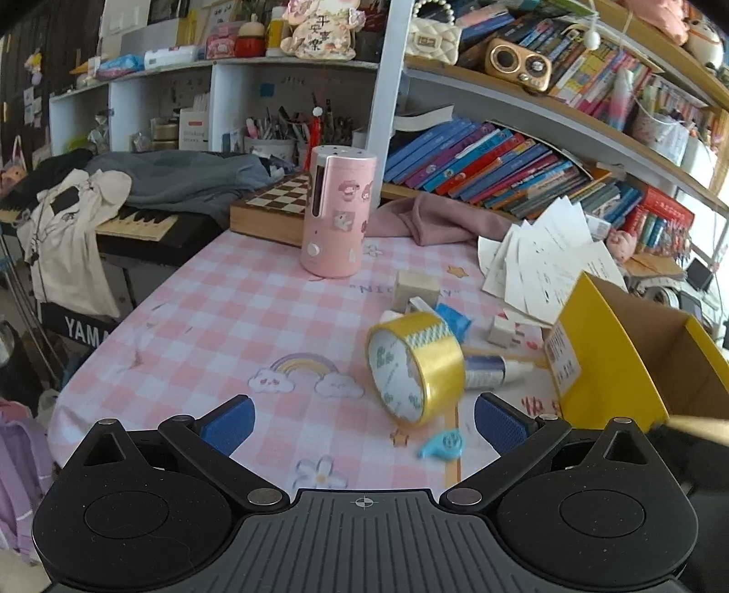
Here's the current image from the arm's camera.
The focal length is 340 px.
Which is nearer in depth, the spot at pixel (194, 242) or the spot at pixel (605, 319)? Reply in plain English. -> Of the spot at pixel (194, 242) and the spot at pixel (605, 319), the shallower in depth is the spot at pixel (605, 319).
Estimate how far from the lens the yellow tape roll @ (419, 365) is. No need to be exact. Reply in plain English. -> From the viewpoint of this photo, the yellow tape roll @ (419, 365) is 240 millimetres away.
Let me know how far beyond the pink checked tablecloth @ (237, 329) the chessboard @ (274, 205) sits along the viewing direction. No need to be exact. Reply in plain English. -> Seen from the camera, the chessboard @ (274, 205) lies further off than the pink checked tablecloth @ (237, 329) by about 159 millimetres.
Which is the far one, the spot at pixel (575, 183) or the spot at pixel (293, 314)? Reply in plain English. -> As for the spot at pixel (575, 183) and the spot at pixel (293, 314), the farther away is the spot at pixel (575, 183).
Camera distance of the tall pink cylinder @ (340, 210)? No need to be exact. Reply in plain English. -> The tall pink cylinder @ (340, 210) sits 394 millimetres from the camera.
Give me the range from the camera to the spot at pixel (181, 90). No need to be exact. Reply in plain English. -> From the viewpoint of this photo, the spot at pixel (181, 90) is 815 millimetres away.
